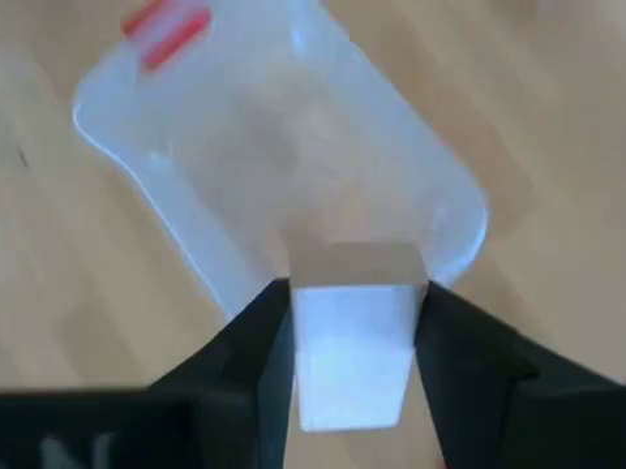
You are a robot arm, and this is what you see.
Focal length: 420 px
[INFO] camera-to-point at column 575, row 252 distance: 10.1 in
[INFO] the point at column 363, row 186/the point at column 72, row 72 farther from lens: The point at column 72, row 72
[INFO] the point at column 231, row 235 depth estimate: 11.5 in
